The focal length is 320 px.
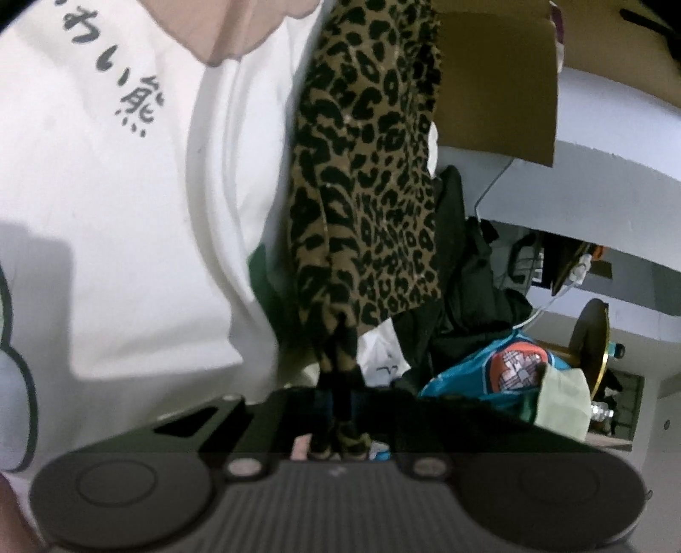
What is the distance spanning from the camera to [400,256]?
338 millimetres

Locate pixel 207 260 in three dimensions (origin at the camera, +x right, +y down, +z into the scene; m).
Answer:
(-0.065, -0.019, 0.150)

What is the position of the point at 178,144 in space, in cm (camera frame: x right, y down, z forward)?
(-7.1, -6.9, 11.8)

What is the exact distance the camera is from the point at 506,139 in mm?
393

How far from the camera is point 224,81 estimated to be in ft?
0.413

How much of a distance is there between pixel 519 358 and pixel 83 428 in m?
0.652

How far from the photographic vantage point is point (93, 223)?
3.61 inches

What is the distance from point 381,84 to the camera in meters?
0.198

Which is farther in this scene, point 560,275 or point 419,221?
point 560,275

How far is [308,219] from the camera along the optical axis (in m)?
0.176

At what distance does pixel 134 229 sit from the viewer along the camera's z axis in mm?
110

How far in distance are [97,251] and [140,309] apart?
3.3 centimetres

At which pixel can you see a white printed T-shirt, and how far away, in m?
(107, 221), 0.097 m

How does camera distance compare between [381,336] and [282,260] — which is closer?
[282,260]

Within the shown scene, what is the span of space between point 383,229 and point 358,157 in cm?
9.0

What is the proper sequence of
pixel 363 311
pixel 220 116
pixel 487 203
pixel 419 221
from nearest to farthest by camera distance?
pixel 220 116 < pixel 363 311 < pixel 419 221 < pixel 487 203

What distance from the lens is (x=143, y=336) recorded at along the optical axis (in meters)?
0.120

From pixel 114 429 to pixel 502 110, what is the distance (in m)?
0.538

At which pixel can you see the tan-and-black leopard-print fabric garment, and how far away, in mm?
(366, 179), 266 mm
